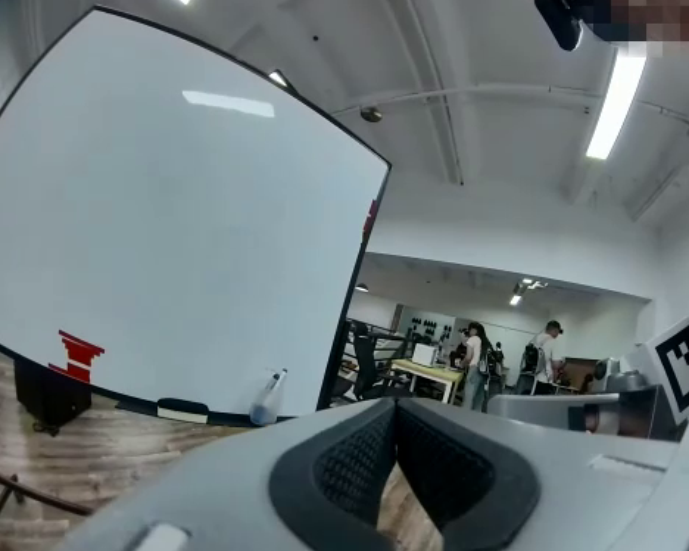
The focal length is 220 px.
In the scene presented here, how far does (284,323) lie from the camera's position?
0.585 metres

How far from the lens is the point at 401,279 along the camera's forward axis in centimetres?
459.6

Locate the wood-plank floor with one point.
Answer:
[410,537]

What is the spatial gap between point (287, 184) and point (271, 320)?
35.8 cm

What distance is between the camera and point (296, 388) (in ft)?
1.946

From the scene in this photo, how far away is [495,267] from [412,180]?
188.5 centimetres

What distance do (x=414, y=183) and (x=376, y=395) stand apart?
10.076ft

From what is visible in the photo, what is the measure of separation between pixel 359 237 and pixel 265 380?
49.6 cm

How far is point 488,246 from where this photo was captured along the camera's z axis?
2.437 metres

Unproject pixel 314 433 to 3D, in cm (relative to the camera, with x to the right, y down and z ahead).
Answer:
(-1.3, 5.8, 7.2)

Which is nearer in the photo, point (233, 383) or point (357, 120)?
point (233, 383)

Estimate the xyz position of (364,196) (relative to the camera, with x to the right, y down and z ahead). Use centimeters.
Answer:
(5.9, -25.8, 71.0)

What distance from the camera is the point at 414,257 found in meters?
3.016

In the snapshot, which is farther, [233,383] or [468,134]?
[468,134]

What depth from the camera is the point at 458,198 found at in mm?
2813

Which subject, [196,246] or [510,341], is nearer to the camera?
[196,246]

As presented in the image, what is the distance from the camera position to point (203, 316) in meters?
0.490

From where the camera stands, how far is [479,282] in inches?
155.78
